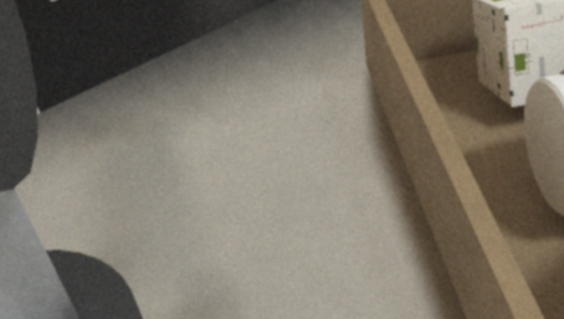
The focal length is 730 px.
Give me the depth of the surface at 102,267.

It's about 409 mm away.

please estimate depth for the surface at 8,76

Around 292 mm.

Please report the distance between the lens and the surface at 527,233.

It's roughly 424 mm from the lens.

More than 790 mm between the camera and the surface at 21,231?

No

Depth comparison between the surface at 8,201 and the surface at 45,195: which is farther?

Farther: the surface at 45,195

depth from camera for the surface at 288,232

Roughly 458 mm.

